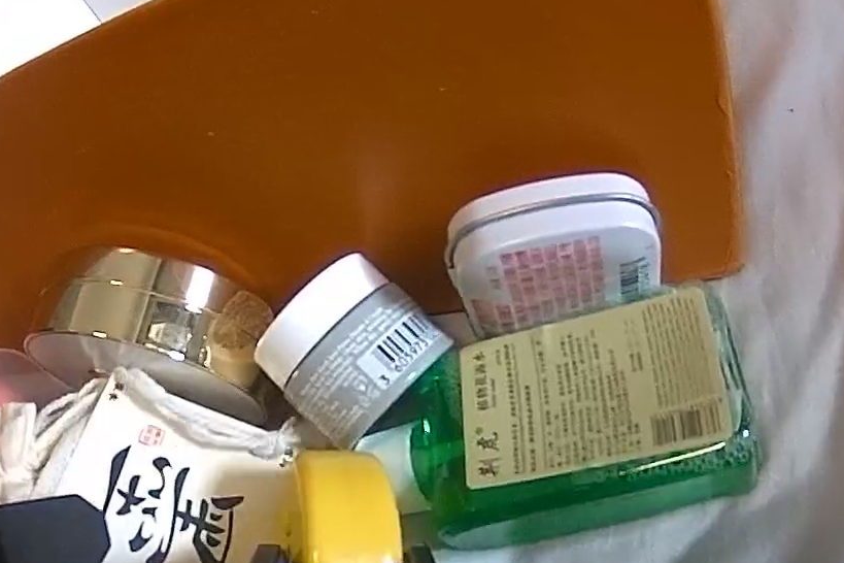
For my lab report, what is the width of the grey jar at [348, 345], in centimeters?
It measures about 3.7 centimeters.
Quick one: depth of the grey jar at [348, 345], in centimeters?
I'd say 17.5 centimeters.
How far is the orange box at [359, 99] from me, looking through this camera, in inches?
Roughly 6.1 inches.
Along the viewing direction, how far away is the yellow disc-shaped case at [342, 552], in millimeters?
125 millimeters.
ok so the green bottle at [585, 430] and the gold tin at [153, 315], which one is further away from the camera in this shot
My answer is the gold tin.
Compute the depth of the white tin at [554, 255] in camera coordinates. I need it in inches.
Somewhere near 6.0 inches.
